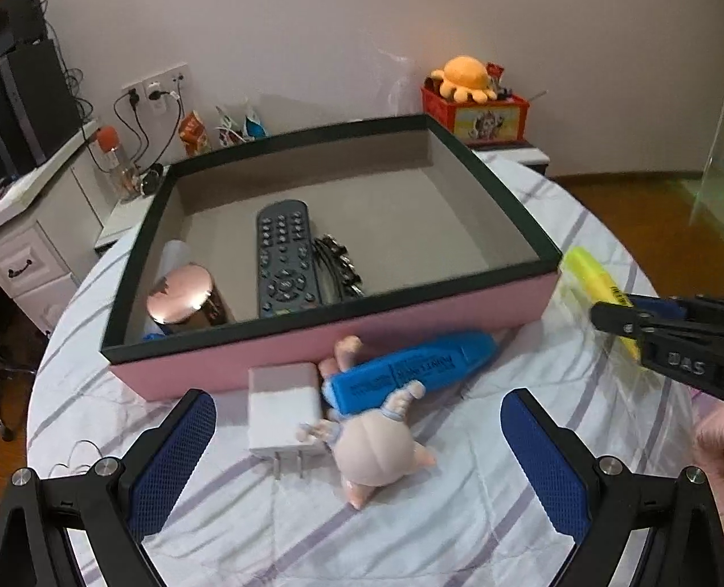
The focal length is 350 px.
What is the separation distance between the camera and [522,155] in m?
1.012

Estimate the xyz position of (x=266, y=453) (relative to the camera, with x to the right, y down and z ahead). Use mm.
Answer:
(-50, 85, 168)

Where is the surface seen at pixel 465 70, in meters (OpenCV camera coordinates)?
(0.322, -0.687, 0.894)

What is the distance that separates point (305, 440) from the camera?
0.165 metres

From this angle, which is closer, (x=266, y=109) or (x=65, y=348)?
(x=65, y=348)

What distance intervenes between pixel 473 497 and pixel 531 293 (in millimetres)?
124

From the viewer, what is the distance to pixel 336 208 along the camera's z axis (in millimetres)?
318

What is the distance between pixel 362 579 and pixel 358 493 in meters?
0.047

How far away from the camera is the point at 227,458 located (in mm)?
175

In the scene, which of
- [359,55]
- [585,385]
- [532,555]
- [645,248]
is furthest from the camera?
[645,248]

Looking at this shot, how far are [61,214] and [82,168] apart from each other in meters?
0.210

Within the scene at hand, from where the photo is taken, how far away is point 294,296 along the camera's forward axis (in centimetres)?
23.1

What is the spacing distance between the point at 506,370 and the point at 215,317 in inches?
7.09

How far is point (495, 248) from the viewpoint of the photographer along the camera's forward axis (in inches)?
10.12

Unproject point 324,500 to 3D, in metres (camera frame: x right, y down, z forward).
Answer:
(-0.019, 0.107, 0.158)

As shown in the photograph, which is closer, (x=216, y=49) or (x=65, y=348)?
(x=65, y=348)

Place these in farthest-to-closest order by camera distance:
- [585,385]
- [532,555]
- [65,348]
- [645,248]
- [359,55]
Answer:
[645,248] → [359,55] → [65,348] → [585,385] → [532,555]

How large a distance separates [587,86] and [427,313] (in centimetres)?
169.1

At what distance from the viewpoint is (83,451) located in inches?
6.59

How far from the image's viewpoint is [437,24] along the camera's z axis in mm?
911

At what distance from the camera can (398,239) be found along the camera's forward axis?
28.3cm

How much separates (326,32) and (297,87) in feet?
0.702

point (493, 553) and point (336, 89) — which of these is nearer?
point (493, 553)
